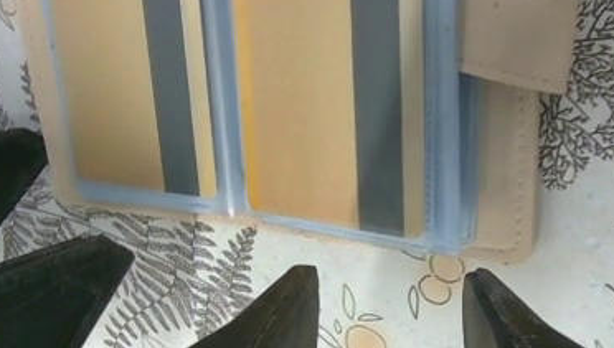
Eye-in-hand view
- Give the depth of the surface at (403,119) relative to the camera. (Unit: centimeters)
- 16.1cm
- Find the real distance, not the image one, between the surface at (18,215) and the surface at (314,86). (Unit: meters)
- 0.143m
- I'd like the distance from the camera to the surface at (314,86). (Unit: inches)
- 6.8in
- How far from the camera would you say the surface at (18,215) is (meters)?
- 0.265m
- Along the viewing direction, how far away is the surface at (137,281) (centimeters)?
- 24.3cm
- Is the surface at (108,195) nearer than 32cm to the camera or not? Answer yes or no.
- yes
